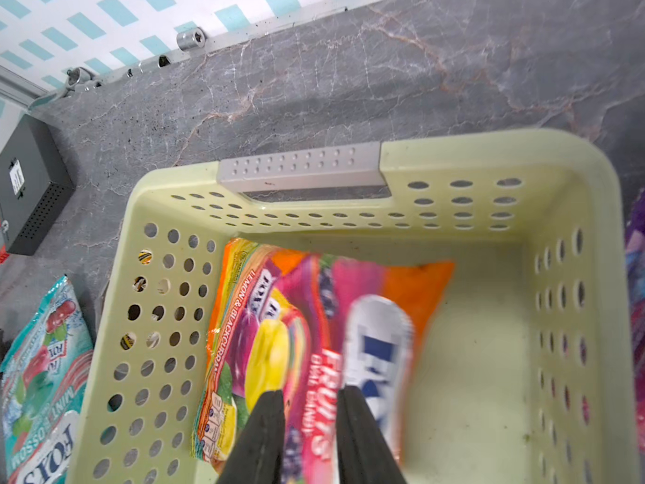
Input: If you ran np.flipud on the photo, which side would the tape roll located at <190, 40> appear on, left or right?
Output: left
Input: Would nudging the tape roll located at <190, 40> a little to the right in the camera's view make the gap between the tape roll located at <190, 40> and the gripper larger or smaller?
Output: smaller
